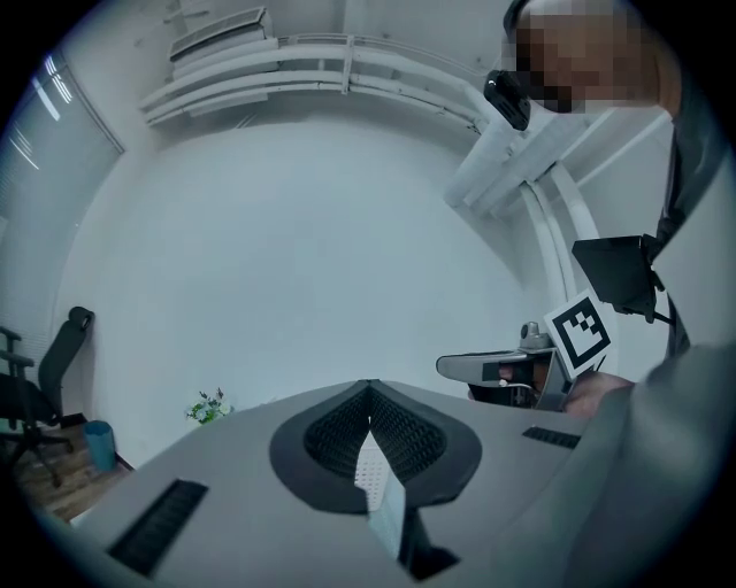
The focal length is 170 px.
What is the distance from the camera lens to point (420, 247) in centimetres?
78.3

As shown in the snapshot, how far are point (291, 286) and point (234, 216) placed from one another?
49.9cm

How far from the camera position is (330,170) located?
82.3 centimetres

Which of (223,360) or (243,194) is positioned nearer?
(223,360)

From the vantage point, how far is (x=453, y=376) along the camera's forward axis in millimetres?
194

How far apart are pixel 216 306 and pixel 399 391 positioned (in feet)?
2.61

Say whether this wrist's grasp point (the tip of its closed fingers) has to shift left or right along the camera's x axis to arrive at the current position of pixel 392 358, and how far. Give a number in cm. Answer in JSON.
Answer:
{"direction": "right", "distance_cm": 8.4}

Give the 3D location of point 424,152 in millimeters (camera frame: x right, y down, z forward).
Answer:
(412, -1053, 1019)

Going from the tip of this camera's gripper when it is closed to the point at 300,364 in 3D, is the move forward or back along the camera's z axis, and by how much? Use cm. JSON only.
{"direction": "forward", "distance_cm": 46.6}

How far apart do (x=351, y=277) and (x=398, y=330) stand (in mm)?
281

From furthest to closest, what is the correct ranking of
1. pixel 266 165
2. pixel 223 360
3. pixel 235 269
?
pixel 266 165, pixel 235 269, pixel 223 360

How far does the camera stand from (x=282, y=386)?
1.789 ft

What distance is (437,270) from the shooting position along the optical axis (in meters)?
0.77

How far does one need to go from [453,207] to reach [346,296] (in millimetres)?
833

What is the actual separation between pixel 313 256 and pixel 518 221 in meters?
1.30

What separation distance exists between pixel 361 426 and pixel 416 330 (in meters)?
0.62

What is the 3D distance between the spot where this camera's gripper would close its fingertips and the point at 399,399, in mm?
29

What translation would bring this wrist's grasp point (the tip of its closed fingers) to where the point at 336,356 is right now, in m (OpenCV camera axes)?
(-0.124, 0.167, 0.493)

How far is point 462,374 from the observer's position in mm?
184

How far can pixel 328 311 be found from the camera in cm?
64.0

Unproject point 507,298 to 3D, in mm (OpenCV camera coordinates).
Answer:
(779, 11, 820)

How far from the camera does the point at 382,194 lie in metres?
0.83

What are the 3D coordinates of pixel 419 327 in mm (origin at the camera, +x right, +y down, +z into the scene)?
(206, 130, 684)

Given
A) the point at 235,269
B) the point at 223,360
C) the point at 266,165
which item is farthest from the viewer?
the point at 266,165

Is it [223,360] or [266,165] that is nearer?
[223,360]

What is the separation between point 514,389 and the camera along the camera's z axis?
14.9cm

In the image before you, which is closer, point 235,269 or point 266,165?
point 235,269
